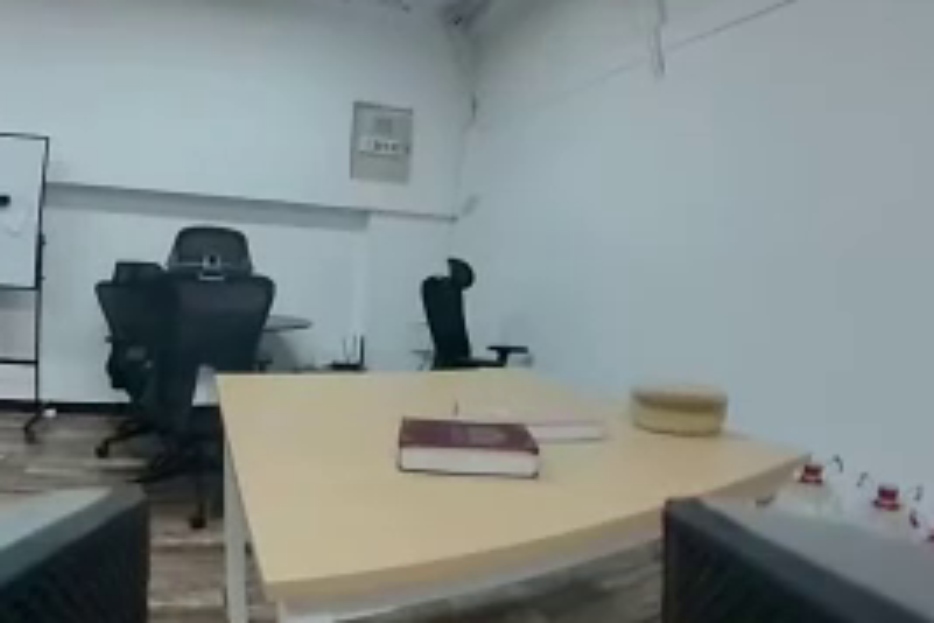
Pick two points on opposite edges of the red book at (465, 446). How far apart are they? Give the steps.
Physical span ≈ 21.2 cm
Opposite edges: (399, 444), (535, 450)
Apparent span = sqrt((535 - 399)^2 + (450 - 444)^2) = 136 px
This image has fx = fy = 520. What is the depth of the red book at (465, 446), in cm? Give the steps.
Depth = focal length * physical span / apparent span = 520 * 21.2 / 136 = 81.1 cm
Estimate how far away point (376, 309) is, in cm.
363.6
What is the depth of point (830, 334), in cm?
143.9
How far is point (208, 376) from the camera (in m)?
1.98
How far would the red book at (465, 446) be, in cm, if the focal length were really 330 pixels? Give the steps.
Depth = focal length * physical span / apparent span = 330 * 21.2 / 136 = 51.4 cm
